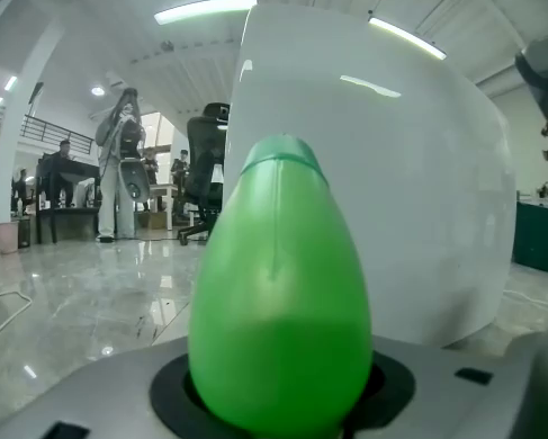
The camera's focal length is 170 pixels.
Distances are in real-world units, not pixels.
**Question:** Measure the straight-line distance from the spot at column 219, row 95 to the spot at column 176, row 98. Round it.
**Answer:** 1.0 metres.

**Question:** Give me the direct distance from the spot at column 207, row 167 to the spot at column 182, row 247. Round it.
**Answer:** 0.7 metres.

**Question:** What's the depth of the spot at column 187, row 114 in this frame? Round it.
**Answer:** 3.9 metres.

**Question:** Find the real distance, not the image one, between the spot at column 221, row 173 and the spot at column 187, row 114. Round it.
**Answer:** 4.0 metres.

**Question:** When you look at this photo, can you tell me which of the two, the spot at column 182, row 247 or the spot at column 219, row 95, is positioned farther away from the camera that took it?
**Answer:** The spot at column 219, row 95.

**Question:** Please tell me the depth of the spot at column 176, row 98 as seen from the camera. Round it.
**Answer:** 3.2 metres.

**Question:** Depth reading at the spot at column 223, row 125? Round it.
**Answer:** 1.3 metres.

